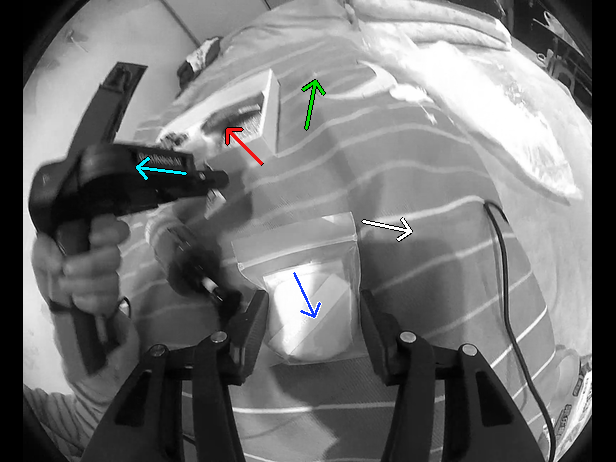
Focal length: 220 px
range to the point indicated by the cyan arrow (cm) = 12.3
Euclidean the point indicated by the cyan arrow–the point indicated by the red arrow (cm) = 19.2
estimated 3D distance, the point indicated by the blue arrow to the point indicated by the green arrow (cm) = 32.3
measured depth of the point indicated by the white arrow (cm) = 15.6
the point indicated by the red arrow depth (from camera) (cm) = 28.1
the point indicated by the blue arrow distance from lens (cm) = 10.6
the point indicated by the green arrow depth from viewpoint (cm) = 26.9
